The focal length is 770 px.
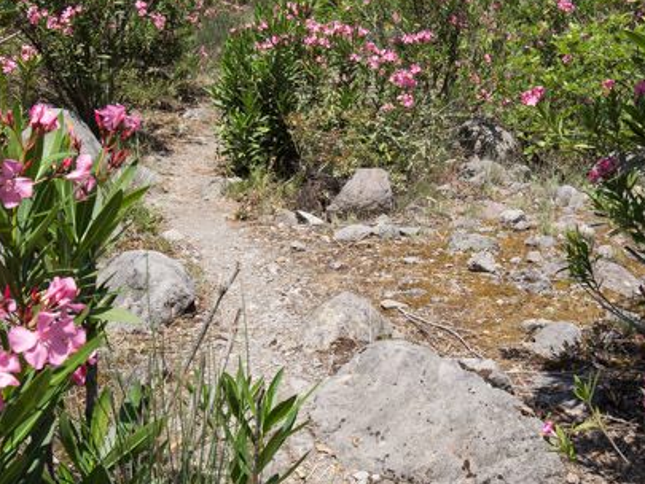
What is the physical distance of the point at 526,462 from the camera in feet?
9.24

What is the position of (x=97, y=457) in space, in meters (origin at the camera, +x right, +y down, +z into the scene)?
(-0.44, 0.42, 1.60)

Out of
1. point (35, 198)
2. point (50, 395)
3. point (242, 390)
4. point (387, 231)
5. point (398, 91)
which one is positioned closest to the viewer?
point (50, 395)

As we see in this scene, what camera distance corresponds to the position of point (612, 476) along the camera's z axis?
9.08 feet

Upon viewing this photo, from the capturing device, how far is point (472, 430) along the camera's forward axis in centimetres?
292

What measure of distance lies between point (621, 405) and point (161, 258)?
2.44m

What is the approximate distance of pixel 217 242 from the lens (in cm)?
506

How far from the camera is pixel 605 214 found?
2.80 meters

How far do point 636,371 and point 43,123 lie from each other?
9.03 ft

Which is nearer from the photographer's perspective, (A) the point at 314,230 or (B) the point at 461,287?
(B) the point at 461,287

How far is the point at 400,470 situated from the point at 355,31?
4426mm

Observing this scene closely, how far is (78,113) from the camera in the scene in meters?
7.29

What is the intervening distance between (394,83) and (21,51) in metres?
3.03

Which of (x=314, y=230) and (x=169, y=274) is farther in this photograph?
(x=314, y=230)

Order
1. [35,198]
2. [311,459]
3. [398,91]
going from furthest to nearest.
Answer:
[398,91] → [311,459] → [35,198]

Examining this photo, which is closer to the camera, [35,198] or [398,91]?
[35,198]

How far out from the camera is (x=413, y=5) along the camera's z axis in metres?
7.28

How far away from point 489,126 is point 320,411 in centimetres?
401

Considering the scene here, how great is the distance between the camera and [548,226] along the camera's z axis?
4.75 meters

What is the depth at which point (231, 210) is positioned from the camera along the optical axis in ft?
18.6

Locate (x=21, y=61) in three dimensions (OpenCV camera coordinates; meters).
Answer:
(-2.16, -1.31, 5.53)

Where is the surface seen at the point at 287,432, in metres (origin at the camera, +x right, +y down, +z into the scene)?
(-0.08, 0.42, 1.82)

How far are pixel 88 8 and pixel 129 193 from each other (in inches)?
244
